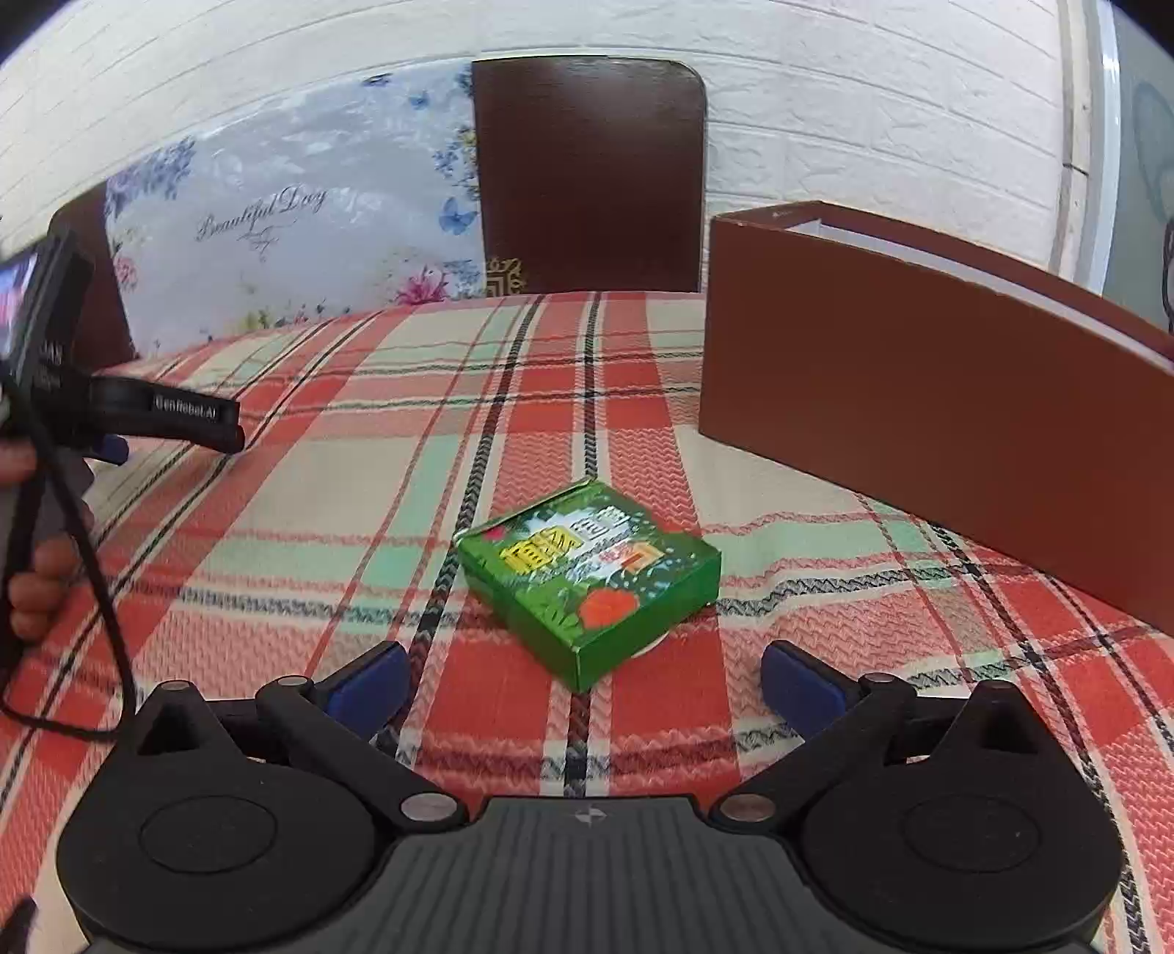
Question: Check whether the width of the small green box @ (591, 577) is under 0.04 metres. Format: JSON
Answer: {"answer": false}

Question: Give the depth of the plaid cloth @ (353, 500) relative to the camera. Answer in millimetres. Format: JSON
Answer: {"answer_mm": 217}

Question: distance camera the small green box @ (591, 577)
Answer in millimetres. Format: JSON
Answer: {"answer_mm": 154}

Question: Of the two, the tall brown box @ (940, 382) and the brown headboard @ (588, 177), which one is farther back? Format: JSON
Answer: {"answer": "brown headboard"}

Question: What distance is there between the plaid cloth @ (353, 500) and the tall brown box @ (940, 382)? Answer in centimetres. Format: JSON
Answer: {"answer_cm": 23.9}

